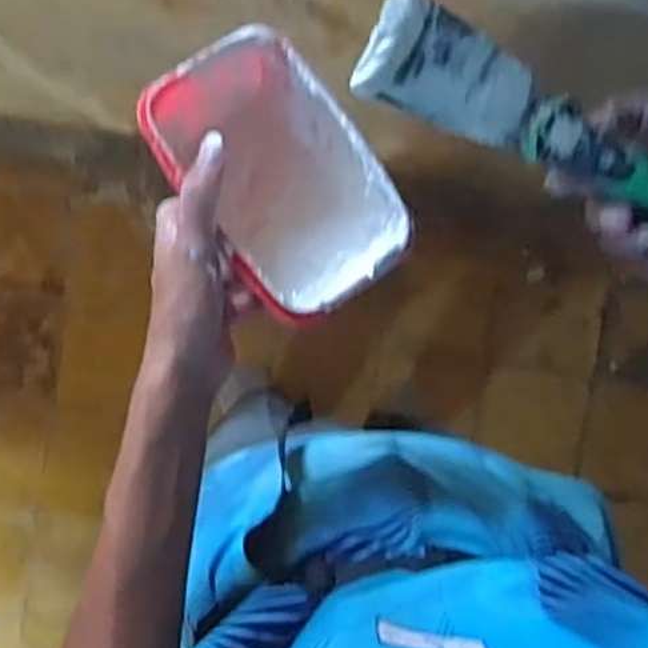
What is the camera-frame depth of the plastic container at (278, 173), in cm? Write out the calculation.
Edges: (190, 57), (364, 287)
Actual size across the view ≈ 17.6 cm
Size in pixels = √((364 - 190)² + (287 - 57)²) = 288 px
Focal length ≈ 790 px
Distance from the camera = focal length · actual size / size in pixels = 790 · 17.6 / 288 = 48.3 cm
